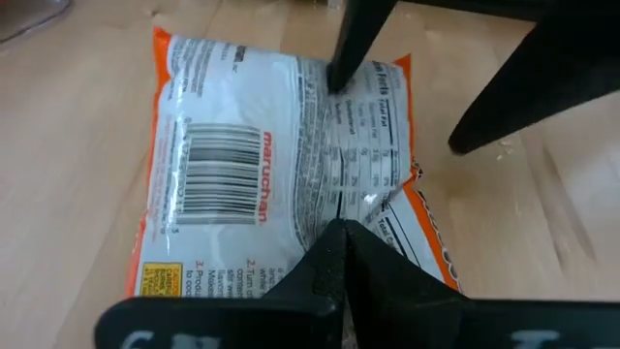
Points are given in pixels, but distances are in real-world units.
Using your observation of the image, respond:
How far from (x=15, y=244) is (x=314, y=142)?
0.371 feet

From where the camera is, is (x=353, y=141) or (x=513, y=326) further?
(x=353, y=141)

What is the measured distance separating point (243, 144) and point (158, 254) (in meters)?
0.040

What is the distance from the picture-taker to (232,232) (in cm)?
9.3

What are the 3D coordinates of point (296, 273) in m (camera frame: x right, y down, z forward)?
(-0.003, 0.021, 0.068)

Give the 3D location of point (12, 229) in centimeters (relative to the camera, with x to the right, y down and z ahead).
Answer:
(-11.0, 1.9, 11.4)

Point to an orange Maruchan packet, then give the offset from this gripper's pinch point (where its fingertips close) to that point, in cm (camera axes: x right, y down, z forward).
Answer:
(253, 165), offset (-2.8, -2.3, -1.3)

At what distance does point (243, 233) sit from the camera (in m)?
0.093

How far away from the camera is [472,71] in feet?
0.592

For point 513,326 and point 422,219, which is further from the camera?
point 422,219

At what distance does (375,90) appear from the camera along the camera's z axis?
11.9cm

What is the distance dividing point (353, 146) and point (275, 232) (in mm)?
40

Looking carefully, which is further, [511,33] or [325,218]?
[511,33]

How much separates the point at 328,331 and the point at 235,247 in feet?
0.198

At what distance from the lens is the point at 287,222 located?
0.098 m

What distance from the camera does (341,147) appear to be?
109 mm

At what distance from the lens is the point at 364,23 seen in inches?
4.08

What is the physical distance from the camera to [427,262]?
10.7 centimetres
